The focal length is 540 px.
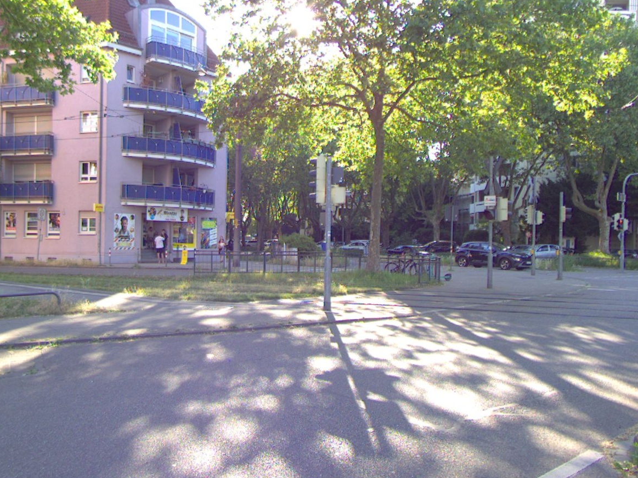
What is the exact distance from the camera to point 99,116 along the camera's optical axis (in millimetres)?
29227

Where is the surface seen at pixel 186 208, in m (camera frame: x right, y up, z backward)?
(-8.56, 1.90, -33.79)

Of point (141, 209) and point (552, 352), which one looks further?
point (141, 209)

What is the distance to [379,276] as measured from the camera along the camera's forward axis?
20411mm

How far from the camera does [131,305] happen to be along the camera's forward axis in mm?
11970

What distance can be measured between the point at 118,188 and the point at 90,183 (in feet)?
5.12

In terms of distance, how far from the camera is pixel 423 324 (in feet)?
34.2

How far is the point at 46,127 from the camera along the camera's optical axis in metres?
30.2

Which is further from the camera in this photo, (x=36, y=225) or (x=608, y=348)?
(x=36, y=225)

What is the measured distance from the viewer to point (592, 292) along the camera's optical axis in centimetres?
1791

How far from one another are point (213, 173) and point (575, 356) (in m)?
30.0

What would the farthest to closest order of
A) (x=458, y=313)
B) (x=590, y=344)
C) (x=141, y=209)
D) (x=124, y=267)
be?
(x=141, y=209), (x=124, y=267), (x=458, y=313), (x=590, y=344)

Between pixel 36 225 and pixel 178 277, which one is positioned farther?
pixel 36 225

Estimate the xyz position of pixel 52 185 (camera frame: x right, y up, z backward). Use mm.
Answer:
(-15439, 3015, -29582)

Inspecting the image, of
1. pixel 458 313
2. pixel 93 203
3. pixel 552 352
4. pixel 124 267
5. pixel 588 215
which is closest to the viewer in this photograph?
pixel 552 352

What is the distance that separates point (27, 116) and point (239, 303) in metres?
25.3

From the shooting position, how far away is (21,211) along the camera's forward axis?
98.3 feet

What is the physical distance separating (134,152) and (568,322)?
25.6m

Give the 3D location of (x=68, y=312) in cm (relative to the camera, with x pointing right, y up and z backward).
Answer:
(-518, -146, -1060)

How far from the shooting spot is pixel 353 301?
1384 centimetres

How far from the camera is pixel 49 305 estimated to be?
1092cm

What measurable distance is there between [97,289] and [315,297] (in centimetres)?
585

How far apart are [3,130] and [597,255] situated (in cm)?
4078
